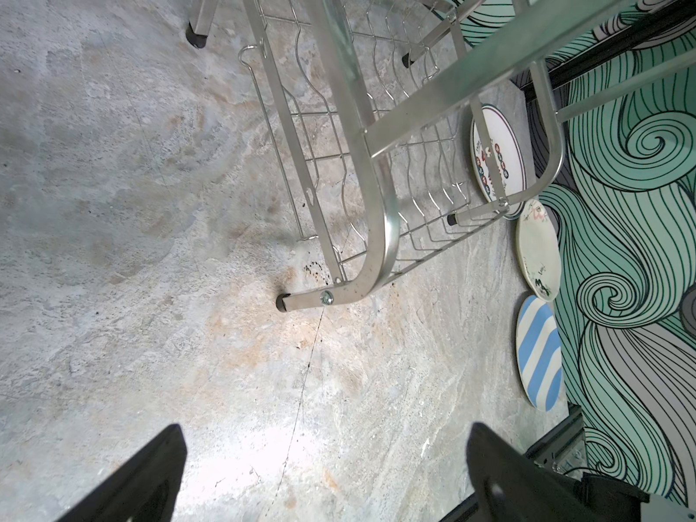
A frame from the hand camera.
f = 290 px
Query: Which side would I find the dish rack at [411, 192] on relative to my fingers, left or right?
Result: right
Query: I'm trying to aim at the rack leg at [202, 17] — tell me the sideways and up/down shift. Use centimeters. Roughly is fine.
Result: left by 9cm / up by 15cm
